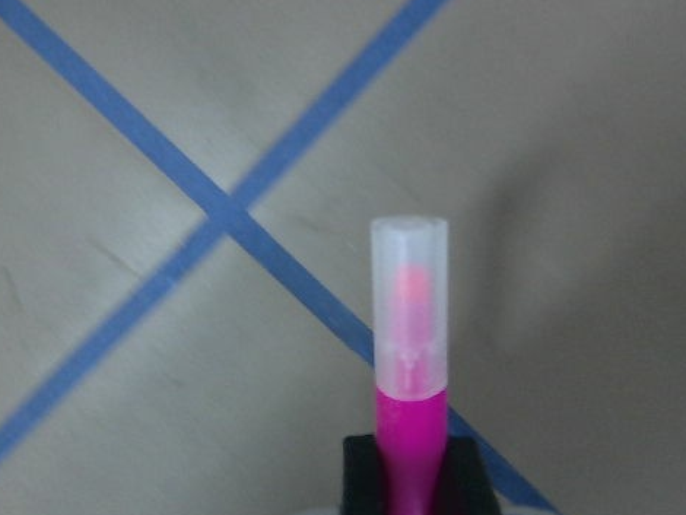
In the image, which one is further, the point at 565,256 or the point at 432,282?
the point at 565,256

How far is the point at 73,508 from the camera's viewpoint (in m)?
0.261

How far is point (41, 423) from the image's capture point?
257 millimetres

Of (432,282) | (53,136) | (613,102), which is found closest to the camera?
(432,282)

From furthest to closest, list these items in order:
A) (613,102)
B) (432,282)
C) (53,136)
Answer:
(53,136) → (613,102) → (432,282)

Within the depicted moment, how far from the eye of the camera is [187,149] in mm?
236

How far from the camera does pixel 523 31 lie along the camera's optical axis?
217mm

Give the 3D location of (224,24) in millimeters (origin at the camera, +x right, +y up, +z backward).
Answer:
(-41, 80, -228)

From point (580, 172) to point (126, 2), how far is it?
0.165 meters

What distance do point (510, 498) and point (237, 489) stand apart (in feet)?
0.323

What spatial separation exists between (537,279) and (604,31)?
0.275 ft

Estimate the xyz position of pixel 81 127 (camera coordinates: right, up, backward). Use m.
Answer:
(-0.093, 0.046, -0.240)

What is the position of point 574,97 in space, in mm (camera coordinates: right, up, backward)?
(76, 53, -218)

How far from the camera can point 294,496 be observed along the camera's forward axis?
251 millimetres

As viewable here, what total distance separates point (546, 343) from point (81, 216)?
0.557ft

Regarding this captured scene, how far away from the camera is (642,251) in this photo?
222mm

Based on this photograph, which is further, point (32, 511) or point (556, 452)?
point (32, 511)

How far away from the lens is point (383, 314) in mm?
154

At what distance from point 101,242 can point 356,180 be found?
95 millimetres

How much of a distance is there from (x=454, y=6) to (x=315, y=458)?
0.165m

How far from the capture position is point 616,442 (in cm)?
23.3

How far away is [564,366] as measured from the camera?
23.1cm
